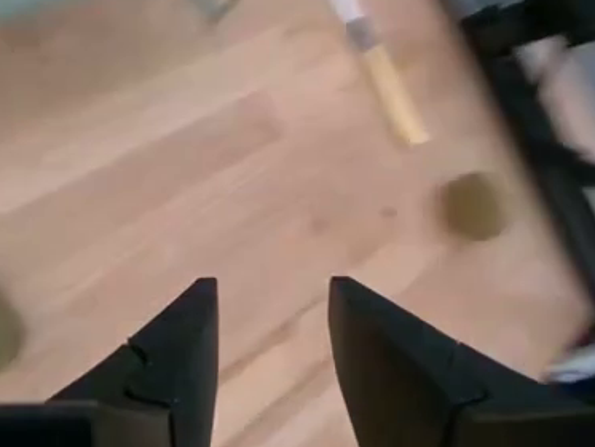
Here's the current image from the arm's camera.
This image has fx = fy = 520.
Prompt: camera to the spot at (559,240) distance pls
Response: Approximately 0.689 m

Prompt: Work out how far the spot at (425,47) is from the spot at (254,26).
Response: Approximately 0.220 m

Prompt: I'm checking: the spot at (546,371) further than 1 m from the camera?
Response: No

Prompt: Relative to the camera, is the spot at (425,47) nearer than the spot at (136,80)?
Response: No

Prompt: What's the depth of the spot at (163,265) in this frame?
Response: Approximately 0.399 m

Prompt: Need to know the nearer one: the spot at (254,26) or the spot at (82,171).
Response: The spot at (82,171)

